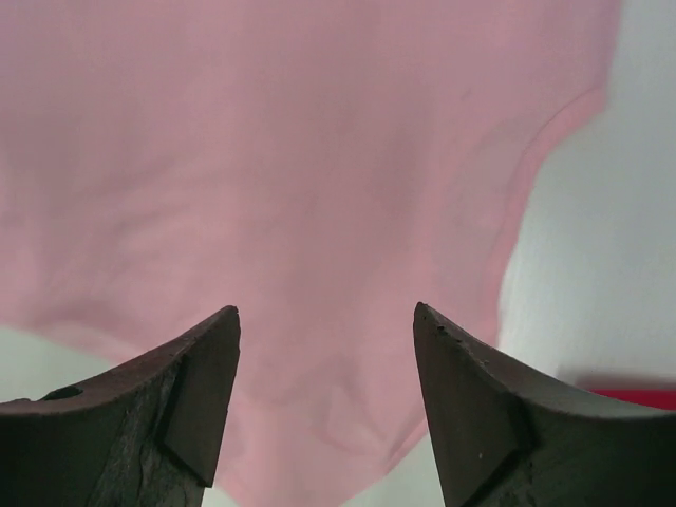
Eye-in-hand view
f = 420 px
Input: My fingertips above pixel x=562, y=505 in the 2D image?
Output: yes
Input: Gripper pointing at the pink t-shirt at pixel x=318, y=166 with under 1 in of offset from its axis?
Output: no
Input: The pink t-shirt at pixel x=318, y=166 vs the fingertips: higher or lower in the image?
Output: higher
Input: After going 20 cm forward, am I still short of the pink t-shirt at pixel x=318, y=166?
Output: no
